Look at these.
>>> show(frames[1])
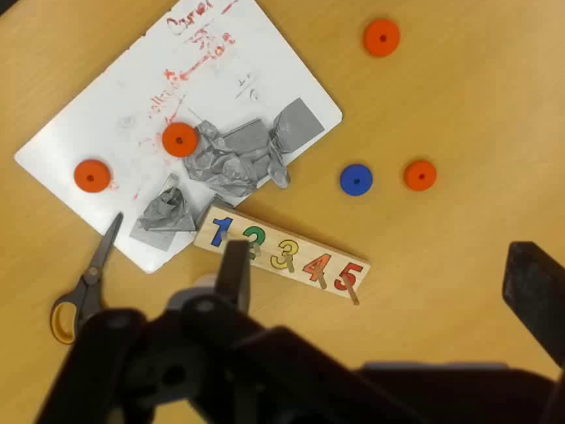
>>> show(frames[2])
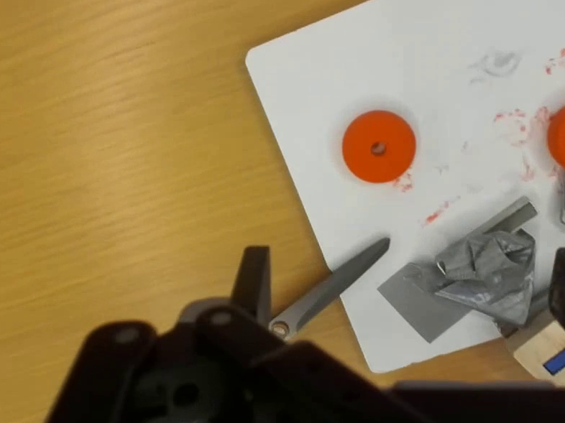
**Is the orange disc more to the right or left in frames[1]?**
left

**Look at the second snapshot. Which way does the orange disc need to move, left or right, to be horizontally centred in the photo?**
left

